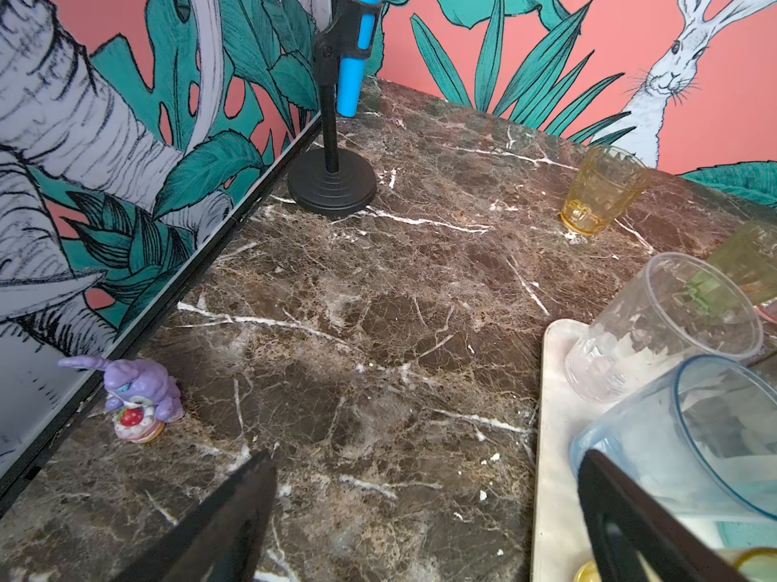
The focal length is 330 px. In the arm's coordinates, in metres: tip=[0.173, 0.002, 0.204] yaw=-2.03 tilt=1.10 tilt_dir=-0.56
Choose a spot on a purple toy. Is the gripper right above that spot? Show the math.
Purple toy: pixel (140, 384)
Spot straight below the gripper: (373, 511)
Gap right in the picture ~ -0.169 m
Gap up in the picture ~ 0.067 m
Picture right, in the arm's axes = (cos(yaw), sin(yaw)) = (cos(-2.03), sin(-2.03)) = (-0.443, -0.896)
Picture up, in the arm's axes = (-sin(yaw), cos(yaw)) = (0.896, -0.443)
Move = gap right * picture right + gap up * picture up = -0.169 * (-0.443, -0.896) + 0.067 * (0.896, -0.443) = (0.135, 0.122) m
Goal = tip + move = (0.173, 0.002) + (0.135, 0.122) = (0.308, 0.124) m
Length of the move = sqrt(0.135**2 + 0.122**2) = 0.182 m
Lined up (within 0.02 m)? 0.182 >= 0.02, so no
